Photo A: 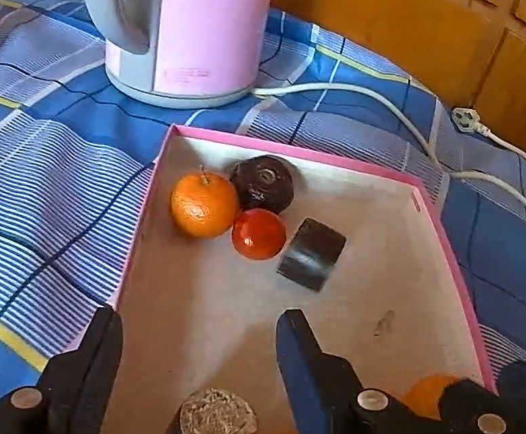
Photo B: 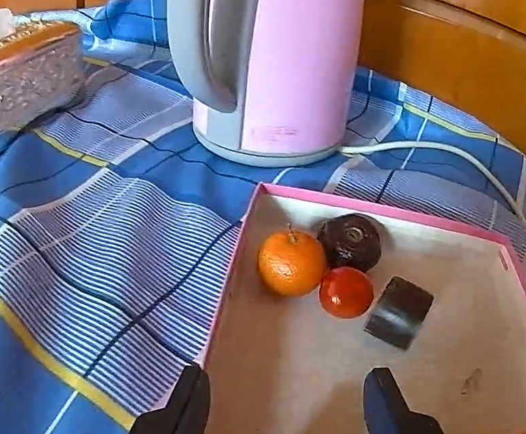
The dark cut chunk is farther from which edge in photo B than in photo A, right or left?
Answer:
Left
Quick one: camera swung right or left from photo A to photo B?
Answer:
Left
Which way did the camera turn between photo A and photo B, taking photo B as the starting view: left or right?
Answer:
Right
